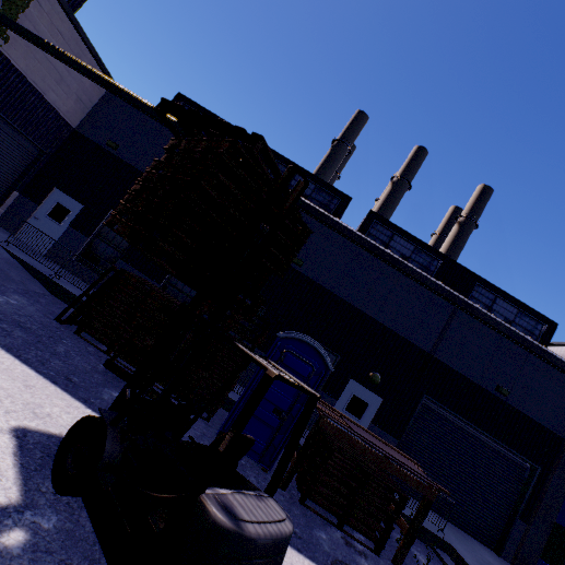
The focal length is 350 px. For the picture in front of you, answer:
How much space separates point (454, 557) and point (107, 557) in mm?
10574

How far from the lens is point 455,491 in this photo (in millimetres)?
13214

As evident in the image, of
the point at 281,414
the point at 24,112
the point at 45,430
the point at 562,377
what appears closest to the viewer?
the point at 45,430

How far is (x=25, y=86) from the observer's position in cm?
1227

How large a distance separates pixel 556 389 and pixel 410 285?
275 inches

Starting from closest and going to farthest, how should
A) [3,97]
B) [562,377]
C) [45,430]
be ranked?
[45,430]
[3,97]
[562,377]

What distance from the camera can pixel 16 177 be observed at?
558 inches

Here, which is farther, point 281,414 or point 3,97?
point 3,97

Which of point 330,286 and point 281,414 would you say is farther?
point 330,286

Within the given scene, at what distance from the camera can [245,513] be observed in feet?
9.11

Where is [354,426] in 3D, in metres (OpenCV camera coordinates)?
(1.73, 3.44, 8.33)

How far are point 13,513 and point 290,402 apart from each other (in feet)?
18.1

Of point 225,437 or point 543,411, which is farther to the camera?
point 543,411

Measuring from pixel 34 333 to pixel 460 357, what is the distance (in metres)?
13.9

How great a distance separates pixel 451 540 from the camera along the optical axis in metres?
10.5

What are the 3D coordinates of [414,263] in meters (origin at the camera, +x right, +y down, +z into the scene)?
(6.76, -0.95, 17.65)

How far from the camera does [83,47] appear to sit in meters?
13.3

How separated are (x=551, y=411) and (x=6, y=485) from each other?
16924 mm

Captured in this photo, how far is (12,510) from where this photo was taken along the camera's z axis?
3.13 m

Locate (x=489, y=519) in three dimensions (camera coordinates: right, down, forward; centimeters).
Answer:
(779, 892, 1308)

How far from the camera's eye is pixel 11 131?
12.9 metres

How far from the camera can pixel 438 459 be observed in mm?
13387

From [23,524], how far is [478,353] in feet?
48.4
